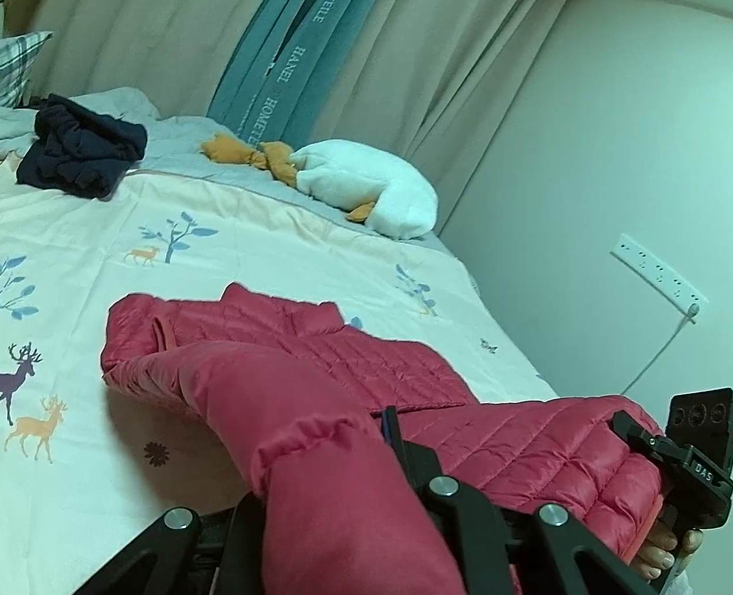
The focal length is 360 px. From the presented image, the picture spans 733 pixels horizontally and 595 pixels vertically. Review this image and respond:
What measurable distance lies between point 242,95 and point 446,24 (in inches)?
37.27

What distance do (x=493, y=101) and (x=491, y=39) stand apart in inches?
13.32

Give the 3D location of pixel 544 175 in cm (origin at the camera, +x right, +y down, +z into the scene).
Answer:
(75.8, -53.4, 134.1)

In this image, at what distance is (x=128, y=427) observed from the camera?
0.259m

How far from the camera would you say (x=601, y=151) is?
1108 mm

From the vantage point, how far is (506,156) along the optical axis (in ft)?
5.089

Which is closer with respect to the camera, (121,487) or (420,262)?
(121,487)

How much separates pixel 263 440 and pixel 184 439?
269 millimetres

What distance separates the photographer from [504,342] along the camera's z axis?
88.0 centimetres

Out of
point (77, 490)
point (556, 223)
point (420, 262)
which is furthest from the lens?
point (556, 223)

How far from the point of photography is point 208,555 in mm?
60

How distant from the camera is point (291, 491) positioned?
6.5 cm

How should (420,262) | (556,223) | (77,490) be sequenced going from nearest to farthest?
1. (77,490)
2. (420,262)
3. (556,223)

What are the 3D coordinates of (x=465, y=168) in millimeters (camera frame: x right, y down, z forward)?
(495, -657, 1689)

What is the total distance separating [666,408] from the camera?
75.1 cm

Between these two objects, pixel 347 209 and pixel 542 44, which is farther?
pixel 542 44

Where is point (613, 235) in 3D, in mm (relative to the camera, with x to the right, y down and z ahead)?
(868, -237, 1037)

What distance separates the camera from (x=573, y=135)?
1231 mm

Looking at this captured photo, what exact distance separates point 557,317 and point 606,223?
0.402 m

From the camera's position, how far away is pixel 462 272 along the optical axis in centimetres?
107.6

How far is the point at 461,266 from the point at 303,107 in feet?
2.996

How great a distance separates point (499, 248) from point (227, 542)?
62.21 inches

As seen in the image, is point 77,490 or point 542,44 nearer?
point 77,490
